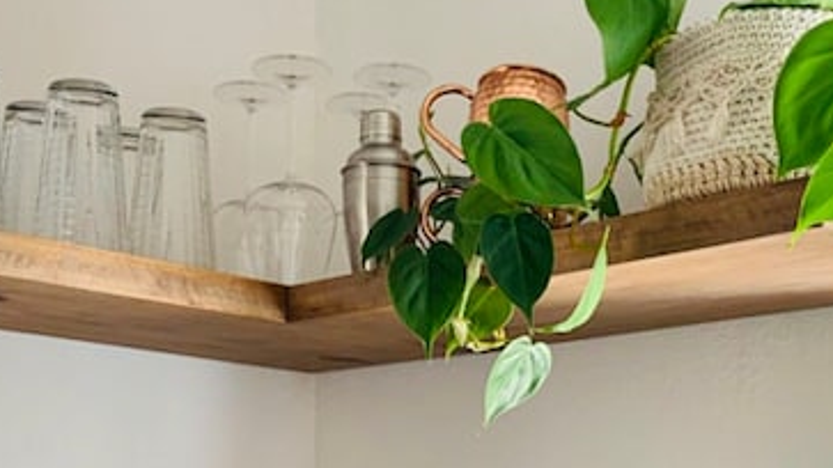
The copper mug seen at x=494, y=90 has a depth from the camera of 1.8 metres.
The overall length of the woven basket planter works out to 0.2 metres.
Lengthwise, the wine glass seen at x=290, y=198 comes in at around 0.2 metres.
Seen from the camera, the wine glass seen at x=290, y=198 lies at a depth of 2.1 metres.
